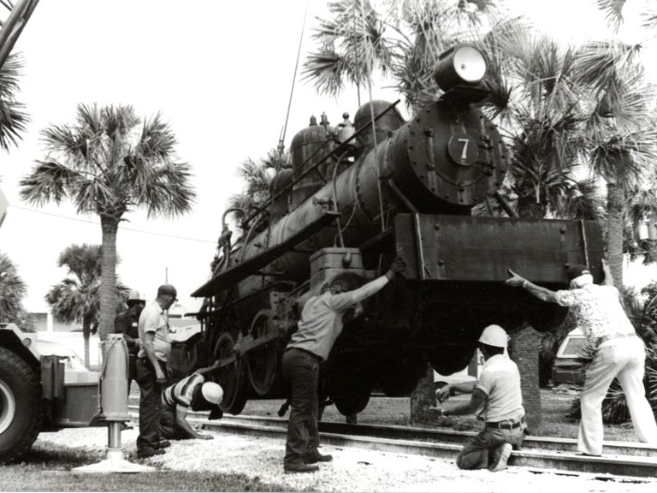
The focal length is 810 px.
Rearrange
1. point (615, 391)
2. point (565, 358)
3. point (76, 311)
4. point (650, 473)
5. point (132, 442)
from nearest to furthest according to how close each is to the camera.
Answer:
1. point (650, 473)
2. point (132, 442)
3. point (615, 391)
4. point (565, 358)
5. point (76, 311)

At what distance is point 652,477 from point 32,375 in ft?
15.6

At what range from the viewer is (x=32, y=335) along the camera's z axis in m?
6.75

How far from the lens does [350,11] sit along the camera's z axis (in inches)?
488

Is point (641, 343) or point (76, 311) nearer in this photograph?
point (641, 343)

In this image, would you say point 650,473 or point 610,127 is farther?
point 610,127

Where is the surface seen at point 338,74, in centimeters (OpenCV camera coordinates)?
(16, -280, 1322)

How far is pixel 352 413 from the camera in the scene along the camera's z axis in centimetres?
1064

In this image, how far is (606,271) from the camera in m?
6.93

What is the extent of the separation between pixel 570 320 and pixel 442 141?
7965 millimetres

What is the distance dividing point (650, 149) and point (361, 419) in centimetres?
607

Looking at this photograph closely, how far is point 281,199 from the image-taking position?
10.8m

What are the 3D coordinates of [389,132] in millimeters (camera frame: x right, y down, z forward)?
(599, -1118, 7934)

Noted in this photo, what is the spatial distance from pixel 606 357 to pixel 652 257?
1458cm

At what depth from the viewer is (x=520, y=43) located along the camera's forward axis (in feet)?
37.1

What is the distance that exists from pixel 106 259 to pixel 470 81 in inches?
588

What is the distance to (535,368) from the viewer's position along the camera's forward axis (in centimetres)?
1127

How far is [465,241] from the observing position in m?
6.63

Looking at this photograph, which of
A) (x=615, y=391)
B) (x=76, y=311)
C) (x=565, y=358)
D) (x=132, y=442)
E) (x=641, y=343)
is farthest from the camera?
(x=76, y=311)

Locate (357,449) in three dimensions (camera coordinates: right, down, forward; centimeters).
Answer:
(27, 195, 777)

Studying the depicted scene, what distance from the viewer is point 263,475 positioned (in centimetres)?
606

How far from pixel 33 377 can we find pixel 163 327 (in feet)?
4.41
